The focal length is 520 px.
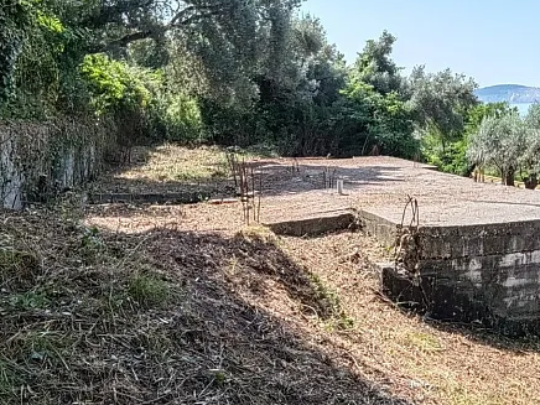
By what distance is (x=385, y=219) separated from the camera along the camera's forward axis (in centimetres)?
463

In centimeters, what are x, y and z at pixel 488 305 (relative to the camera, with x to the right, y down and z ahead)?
(187, 88, 441)

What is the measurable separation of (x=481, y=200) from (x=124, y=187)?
507 centimetres

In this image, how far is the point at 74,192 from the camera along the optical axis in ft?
23.3

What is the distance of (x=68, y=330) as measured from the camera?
2059 mm

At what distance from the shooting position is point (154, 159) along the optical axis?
38.8 ft

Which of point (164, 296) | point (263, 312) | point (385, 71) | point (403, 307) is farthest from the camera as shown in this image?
point (385, 71)

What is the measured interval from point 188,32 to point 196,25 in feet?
0.89

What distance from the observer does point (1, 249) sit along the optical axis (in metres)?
2.50

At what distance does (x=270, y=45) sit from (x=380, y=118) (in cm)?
601

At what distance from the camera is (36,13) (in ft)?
18.6

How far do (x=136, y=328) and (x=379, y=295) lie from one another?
8.24ft

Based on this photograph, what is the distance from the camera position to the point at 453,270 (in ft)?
14.2

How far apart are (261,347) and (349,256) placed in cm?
225

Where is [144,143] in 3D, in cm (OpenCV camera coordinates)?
(-330, -157, 1398)

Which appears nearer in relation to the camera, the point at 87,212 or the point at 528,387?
the point at 528,387

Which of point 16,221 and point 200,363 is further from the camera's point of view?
point 16,221

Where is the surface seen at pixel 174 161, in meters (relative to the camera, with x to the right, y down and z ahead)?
(-2.12, -0.91, 11.73)

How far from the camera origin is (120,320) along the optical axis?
220 cm

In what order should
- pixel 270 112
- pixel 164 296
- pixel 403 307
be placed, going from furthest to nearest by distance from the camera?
pixel 270 112
pixel 403 307
pixel 164 296

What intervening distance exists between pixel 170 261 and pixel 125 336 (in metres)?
1.00

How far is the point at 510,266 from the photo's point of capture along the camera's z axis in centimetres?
446
